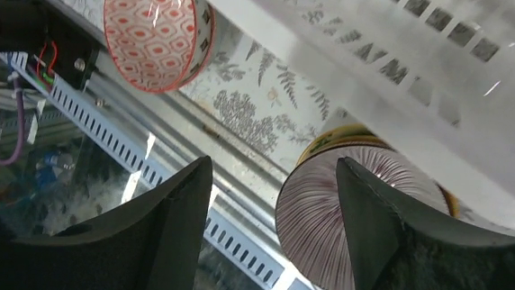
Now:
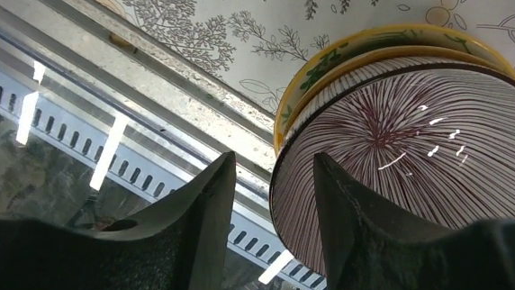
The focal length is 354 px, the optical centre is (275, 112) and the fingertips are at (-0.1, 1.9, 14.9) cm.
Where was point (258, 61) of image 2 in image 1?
[292, 146]
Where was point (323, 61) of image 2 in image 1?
[324, 138]
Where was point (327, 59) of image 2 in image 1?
[326, 138]
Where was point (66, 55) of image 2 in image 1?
[176, 137]
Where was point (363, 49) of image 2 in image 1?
[349, 134]
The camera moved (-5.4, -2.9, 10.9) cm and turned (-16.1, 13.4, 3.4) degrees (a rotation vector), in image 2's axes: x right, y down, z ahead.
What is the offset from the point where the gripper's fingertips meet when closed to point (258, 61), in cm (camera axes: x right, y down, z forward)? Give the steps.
Same point in image 1: (292, 146)
Lens distortion: small
Corrected for the turn = (292, 146) rotated by (16.1, -13.4, -3.4) degrees = (207, 46)
Shift in x = 207 − 258 = -51 px
Pixels from centre = 207 − 275 = -68 px
Depth = (focal length × move right − pixels from centre × move ahead) / shift = (354 × (-5.4) − (-68) × 10.9) / (-51) = (-1911.6 − (-741.2)) / (-51) = -1170.4 / (-51) = 22.9 cm
Right of the camera = (x − centre x) × depth / focal length = (258 − 275) × 22.9 / 354 = -1.1 cm
Down from the camera = (y − centre y) × depth / focal length = (61 − 112) × 22.9 / 354 = -3.3 cm
From the fingertips = (right, down, depth) − fingertips = (-1.1, -3.3, 22.9) − (-0.1, 1.9, 14.9) = (-1.0, -5.2, 8.0) cm
Between the fingers? no
